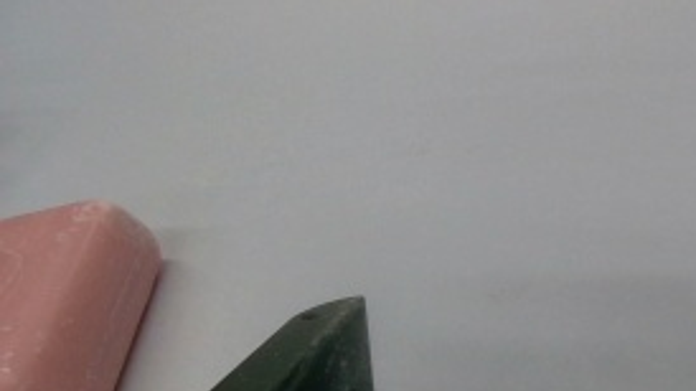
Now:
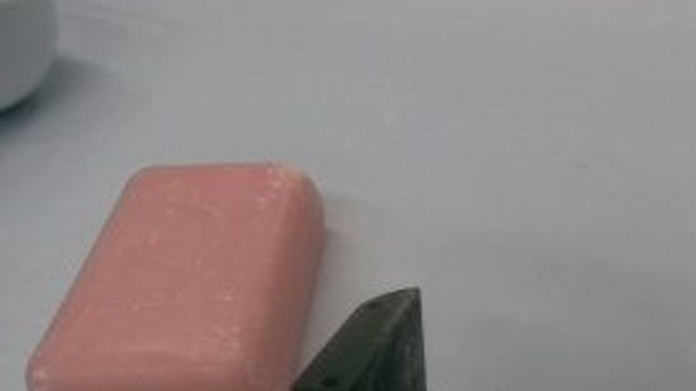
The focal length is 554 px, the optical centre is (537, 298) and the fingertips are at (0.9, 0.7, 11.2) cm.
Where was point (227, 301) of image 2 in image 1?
[5, 331]
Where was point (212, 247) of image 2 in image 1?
[0, 285]
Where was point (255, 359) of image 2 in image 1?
[29, 382]
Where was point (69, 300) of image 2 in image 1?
out of view
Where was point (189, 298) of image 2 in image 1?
out of view
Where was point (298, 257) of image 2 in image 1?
[109, 284]
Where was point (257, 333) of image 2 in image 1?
[34, 358]
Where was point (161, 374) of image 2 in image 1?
out of view
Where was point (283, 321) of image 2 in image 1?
[84, 345]
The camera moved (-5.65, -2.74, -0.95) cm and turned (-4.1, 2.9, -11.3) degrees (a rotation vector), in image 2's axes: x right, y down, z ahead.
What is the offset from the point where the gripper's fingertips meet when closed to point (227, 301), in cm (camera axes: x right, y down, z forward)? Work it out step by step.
Match in image 1: (5, 331)
Lens distortion: small
Corrected for the turn = (5, 331) rotated by (4.1, -2.9, 11.3) degrees = (-46, 178)
Parallax in x = -46 - 227 = -273 px
Pixels from centre = -46 - 537 = -583 px
Depth = (focal length * move right - pixels from centre * move ahead) / parallax = (554 * (-5.65) - (-583) * (-0.95)) / (-273) = (-3130.1 - 553.85) / (-273) = -3683.95 / (-273) = 13.5 cm
Right of the camera = (x - centre x) * depth / focal length = (227 - 537) * 13.5 / 554 = -7.6 cm
Down from the camera = (y - centre y) * depth / focal length = (301 - 298) * 13.5 / 554 = 0.1 cm
From the fingertips = (right, down, depth) - fingertips = (-7.6, 0.1, 13.5) - (0.9, 0.7, 11.2) = (-8.5, -0.6, 2.3) cm
Between the fingers? no
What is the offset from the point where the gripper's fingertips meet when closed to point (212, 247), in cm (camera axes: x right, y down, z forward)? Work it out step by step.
Match in image 1: (0, 285)
Lens distortion: small
Corrected for the turn = (0, 285) rotated by (4.1, -2.9, 11.3) degrees = (-46, 129)
Parallax in x = -46 - 212 = -258 px
Pixels from centre = -46 - 537 = -583 px
Depth = (focal length * move right - pixels from centre * move ahead) / parallax = (554 * (-5.65) - (-583) * (-0.95)) / (-258) = (-3130.1 - 553.85) / (-258) = -3683.95 / (-258) = 14.3 cm
Right of the camera = (x - centre x) * depth / focal length = (212 - 537) * 14.3 / 554 = -8.4 cm
Down from the camera = (y - centre y) * depth / focal length = (247 - 298) * 14.3 / 554 = -1.3 cm
From the fingertips = (right, down, depth) - fingertips = (-8.4, -1.3, 14.3) - (0.9, 0.7, 11.2) = (-9.3, -2.0, 3.1) cm
Between the fingers? no
